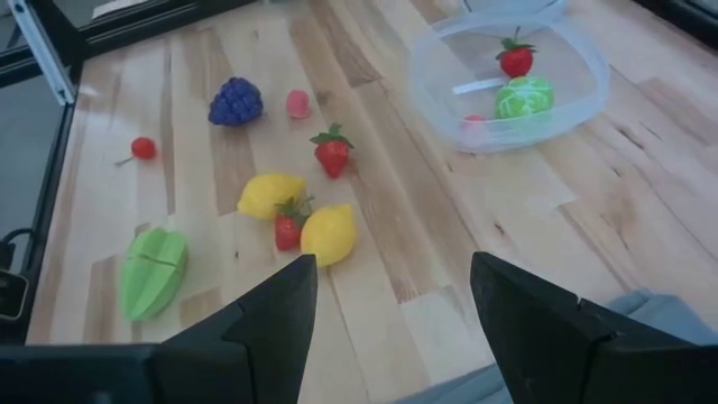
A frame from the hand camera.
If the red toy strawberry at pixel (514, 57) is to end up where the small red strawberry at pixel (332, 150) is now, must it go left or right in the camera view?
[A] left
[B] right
[A] left
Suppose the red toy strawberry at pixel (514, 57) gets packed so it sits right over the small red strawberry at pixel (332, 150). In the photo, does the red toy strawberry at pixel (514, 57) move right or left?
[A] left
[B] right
[A] left
